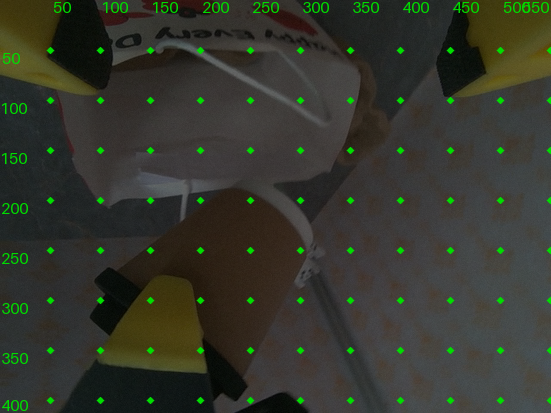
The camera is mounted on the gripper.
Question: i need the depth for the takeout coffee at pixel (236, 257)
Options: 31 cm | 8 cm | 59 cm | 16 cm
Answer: 16 cm

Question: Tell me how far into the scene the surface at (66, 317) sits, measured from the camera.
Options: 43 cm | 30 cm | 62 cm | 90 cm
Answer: 62 cm

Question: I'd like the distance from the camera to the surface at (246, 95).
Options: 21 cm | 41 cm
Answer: 41 cm

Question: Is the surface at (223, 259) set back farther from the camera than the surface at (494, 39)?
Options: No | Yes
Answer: Yes

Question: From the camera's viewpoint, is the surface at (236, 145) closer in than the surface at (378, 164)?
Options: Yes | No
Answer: Yes

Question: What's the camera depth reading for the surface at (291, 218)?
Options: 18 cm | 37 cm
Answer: 18 cm

